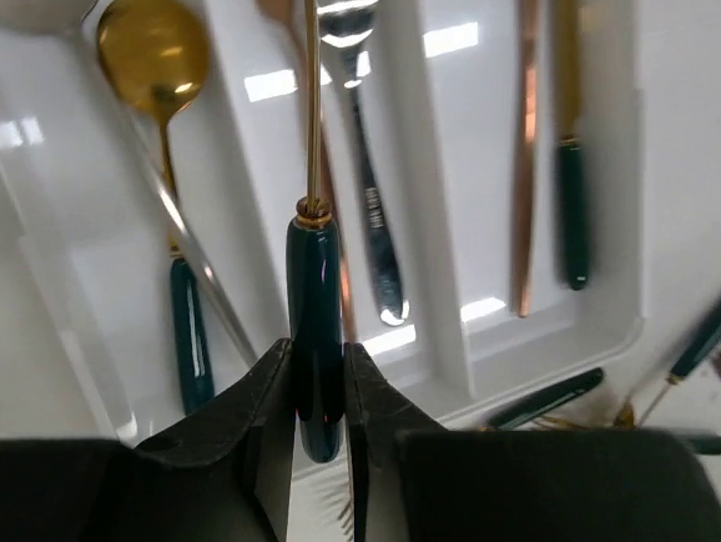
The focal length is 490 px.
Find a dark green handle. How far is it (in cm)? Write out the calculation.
Pixel: (574, 209)
Opposite edges: (570, 139), (578, 290)
Size in the image = sqrt((578 - 570)^2 + (290 - 139)^2) = 151 px
Physical size ≈ 8.3 cm
Distance from the camera = focal length * physical size / size in the image = 490 * 8.3 / 151 = 26.9 cm
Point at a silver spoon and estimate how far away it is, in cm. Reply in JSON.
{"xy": [36, 13], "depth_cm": 16.7}
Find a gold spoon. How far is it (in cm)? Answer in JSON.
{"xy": [152, 41], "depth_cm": 18.2}
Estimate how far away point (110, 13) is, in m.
0.179
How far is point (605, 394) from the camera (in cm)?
32.6
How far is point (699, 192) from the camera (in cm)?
30.3
